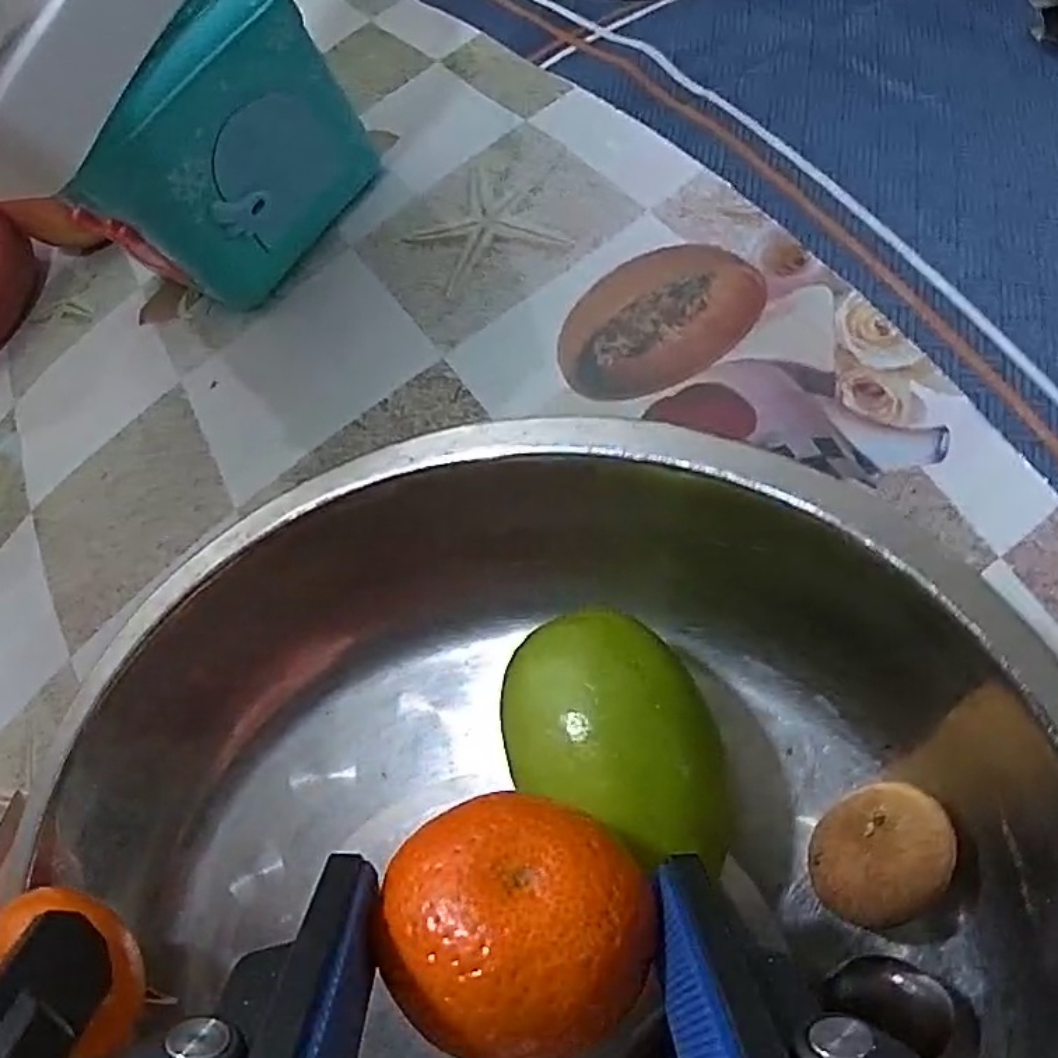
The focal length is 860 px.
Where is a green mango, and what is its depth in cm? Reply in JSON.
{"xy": [609, 741], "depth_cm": 13.6}
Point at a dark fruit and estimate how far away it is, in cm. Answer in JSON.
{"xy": [893, 1006], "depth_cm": 12.1}
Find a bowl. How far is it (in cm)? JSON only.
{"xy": [883, 654], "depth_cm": 13.7}
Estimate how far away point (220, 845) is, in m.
0.189
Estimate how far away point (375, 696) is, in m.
0.185
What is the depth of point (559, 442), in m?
0.152
